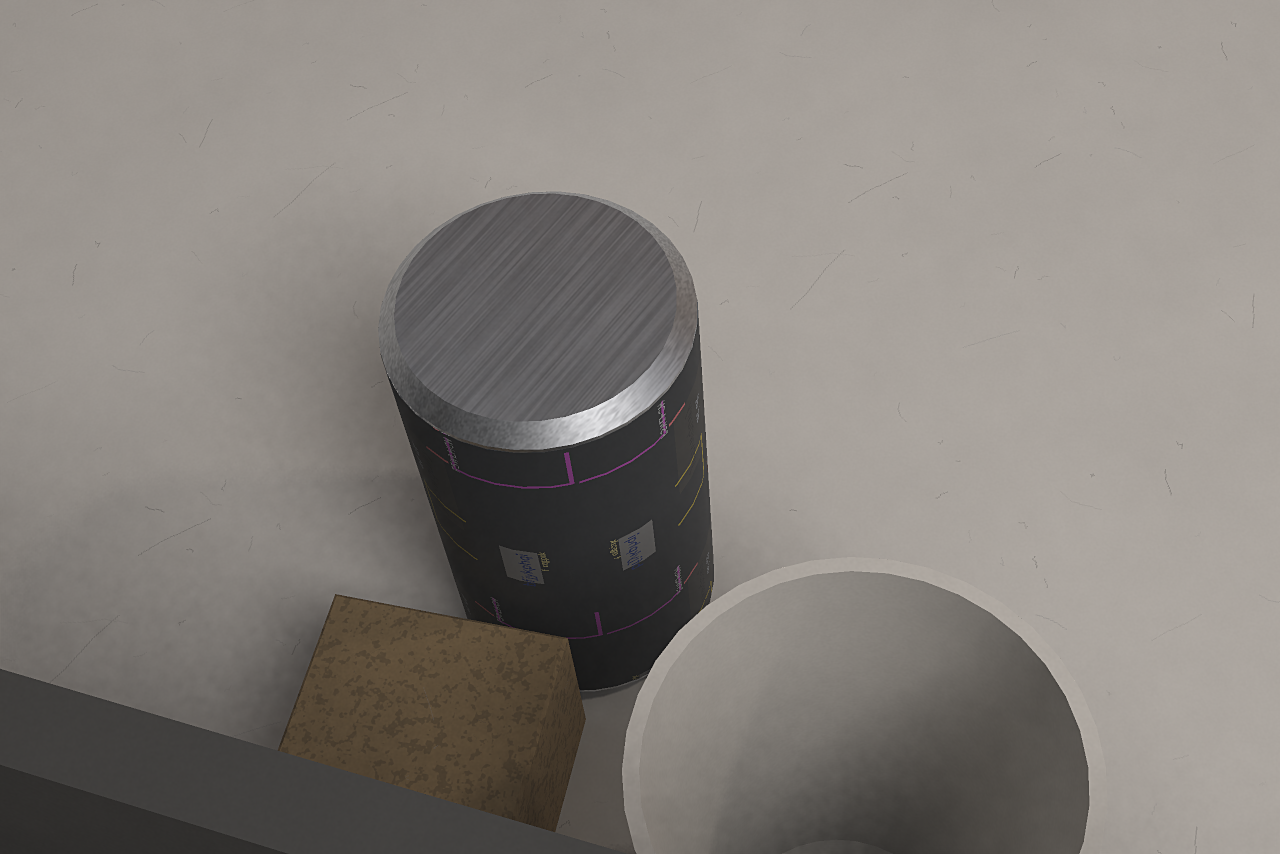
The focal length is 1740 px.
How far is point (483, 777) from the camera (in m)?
0.378
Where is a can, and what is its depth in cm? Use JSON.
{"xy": [559, 422], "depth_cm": 33.8}
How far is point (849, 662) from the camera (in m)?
0.349
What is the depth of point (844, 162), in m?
0.529
